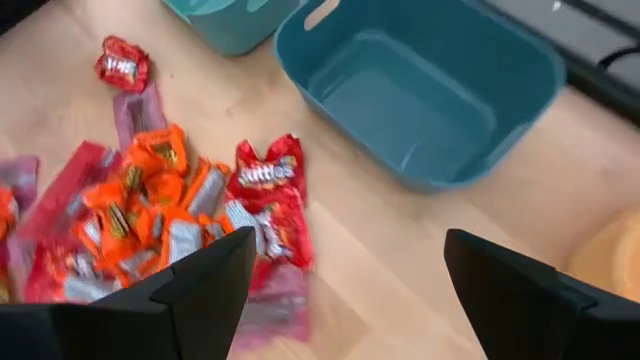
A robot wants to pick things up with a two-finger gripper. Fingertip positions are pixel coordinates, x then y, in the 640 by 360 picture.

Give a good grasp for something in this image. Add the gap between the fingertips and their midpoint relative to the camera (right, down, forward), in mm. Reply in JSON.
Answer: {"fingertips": [[110, 94], [143, 42]], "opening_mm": 75, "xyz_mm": [-226, -132, 371]}

